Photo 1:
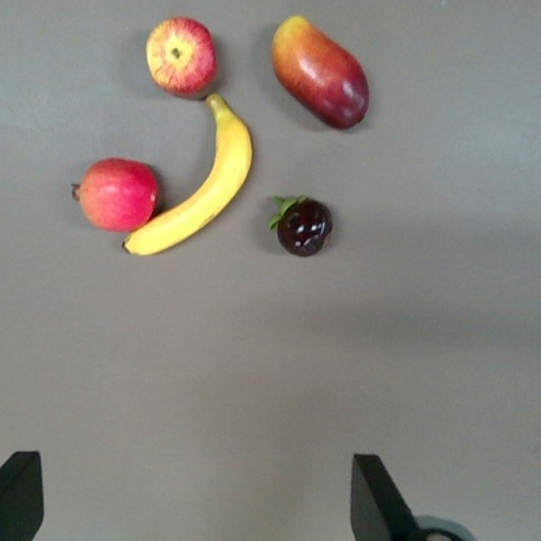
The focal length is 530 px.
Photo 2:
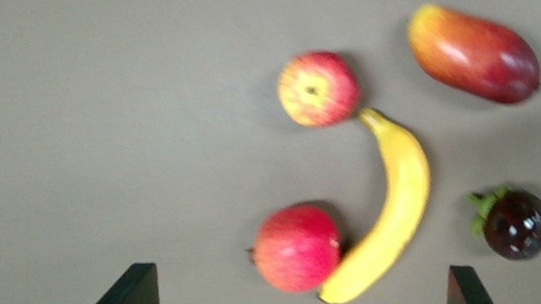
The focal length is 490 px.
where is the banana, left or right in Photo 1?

Left

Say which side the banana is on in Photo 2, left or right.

Right

